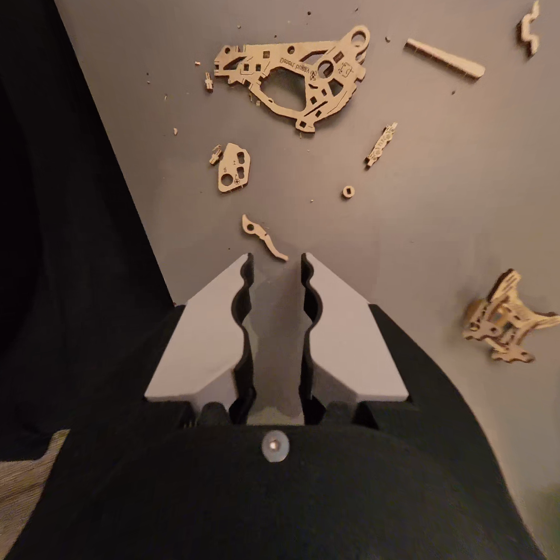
What depth would a depth sensor at the camera report for the spot at pixel (341, 310) (millimeters)?
91
What is the distance between the camera and the spot at pixel (239, 310) (millimeters)?
99
Report the depth value at the spot at pixel (466, 296). (Unit: millimeters)
160
